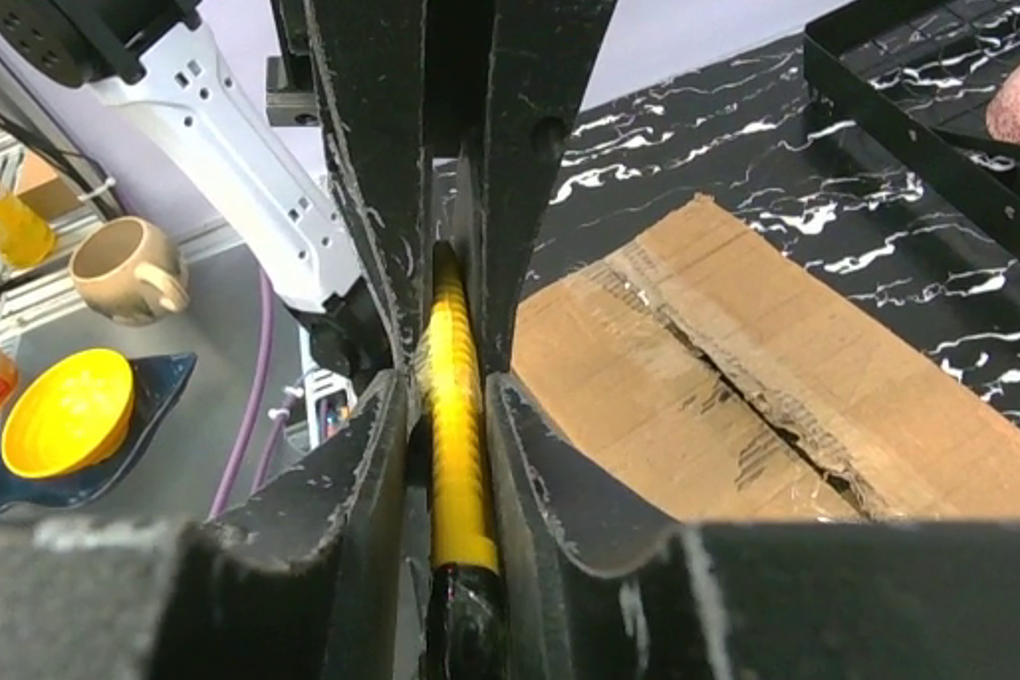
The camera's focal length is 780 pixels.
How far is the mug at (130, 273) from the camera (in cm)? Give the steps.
Physical span ≈ 9.9 cm
Edge pixels: (82, 298), (178, 250)
Apparent span = √((178 - 82)² + (298 - 250)²) = 107 px
Distance = focal length · physical span / apparent span = 780 · 9.9 / 107 = 72.2 cm
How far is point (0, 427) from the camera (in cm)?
77.0
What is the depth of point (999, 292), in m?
0.537
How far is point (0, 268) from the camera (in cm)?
97.5
